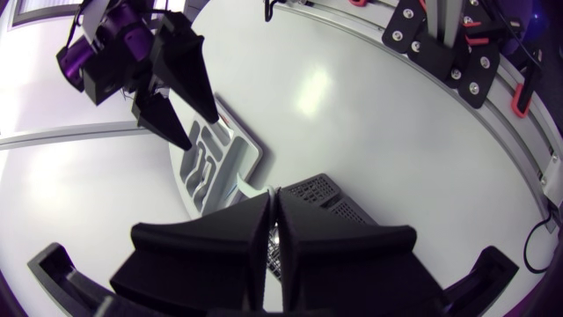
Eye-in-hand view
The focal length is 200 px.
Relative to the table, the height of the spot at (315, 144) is 0 millimetres.
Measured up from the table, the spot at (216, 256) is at 292 millimetres.
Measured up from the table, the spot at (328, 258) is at 274 millimetres.
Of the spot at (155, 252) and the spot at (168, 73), the spot at (155, 252) is higher.
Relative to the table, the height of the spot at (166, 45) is 264 millimetres.
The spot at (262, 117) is 0 millimetres above the table.
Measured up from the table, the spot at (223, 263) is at 291 millimetres.
